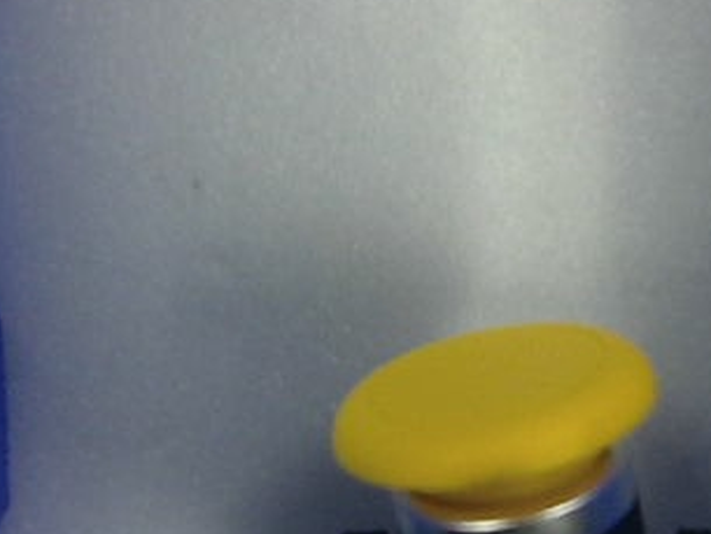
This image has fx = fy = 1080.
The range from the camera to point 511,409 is 5 inches.
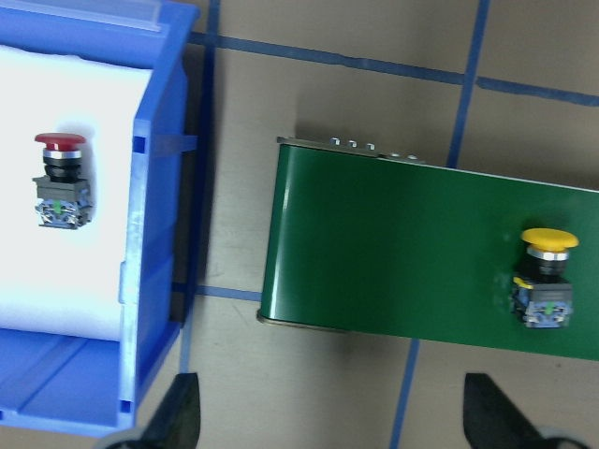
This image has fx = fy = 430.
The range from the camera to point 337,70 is 16 inches.
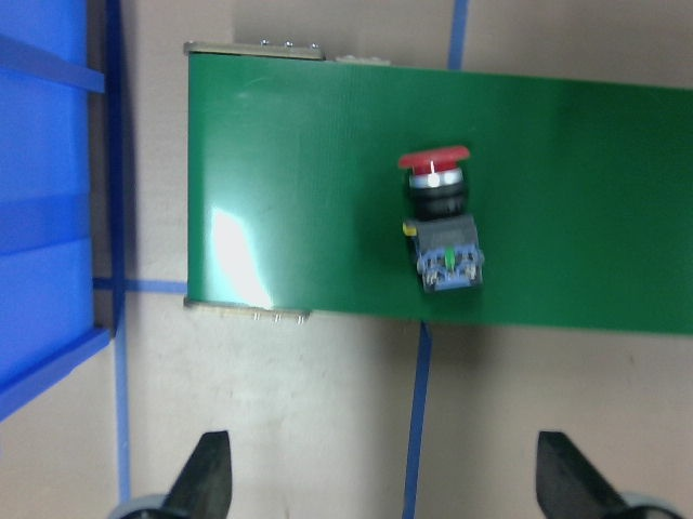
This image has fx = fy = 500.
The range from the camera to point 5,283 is 11 inches.
